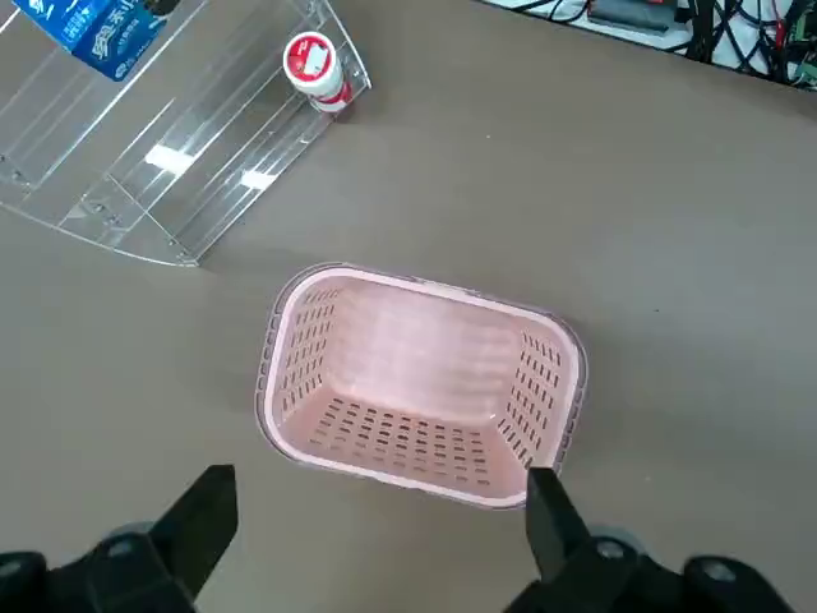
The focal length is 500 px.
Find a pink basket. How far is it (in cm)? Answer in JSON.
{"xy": [418, 383], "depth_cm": 63.7}
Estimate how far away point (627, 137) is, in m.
0.601
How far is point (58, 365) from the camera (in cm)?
65.3
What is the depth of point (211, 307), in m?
0.640
